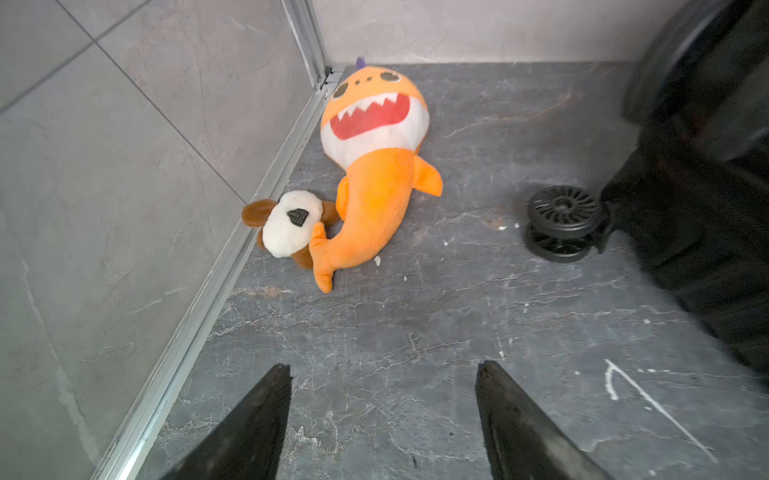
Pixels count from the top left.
hand-frame displacement to the orange shark plush located at column 375, row 121 = 0.01 metres to the left, 0.06 metres up, 0.21 metres forward
the large wheel located at column 701, row 24 in-plane fingertip correction = 0.17 metres to the right, 0.12 metres up
